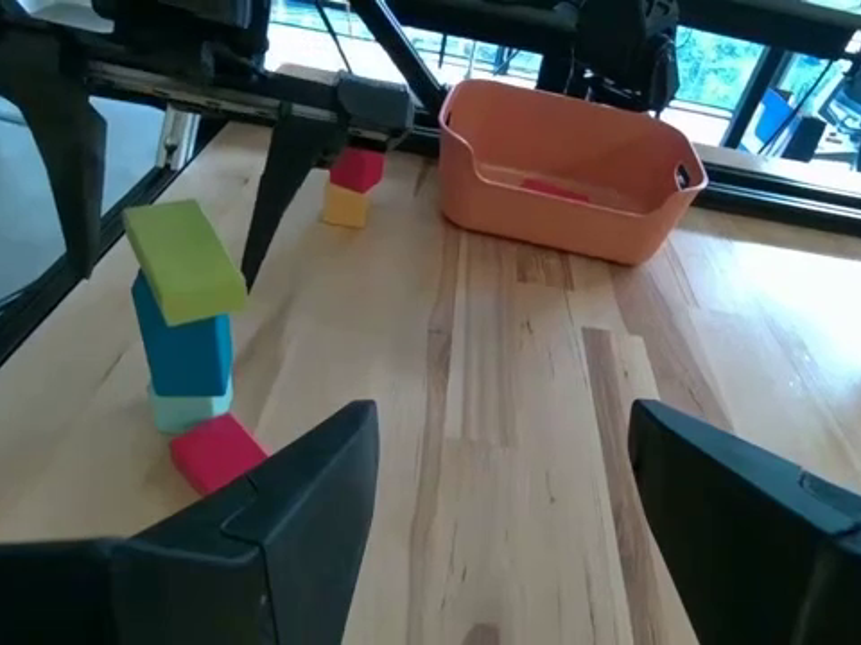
Left or right of the gripper: the teal block seen at 180,411? Horizontally, the teal block seen at 180,411 is offset from the gripper to the left.
Is the red block seen at 216,454 to your left, gripper-wise? True or false? True.
Test item: indicate whether the lime-green bar is located left or right of the gripper. With respect to the fingers, the lime-green bar is located on the left.
To have my jaws aim straight at the red block seen at 216,454, which way in my camera view: up or down? To aim directly at the red block seen at 216,454, the end effector must shift, in its own camera frame, down.
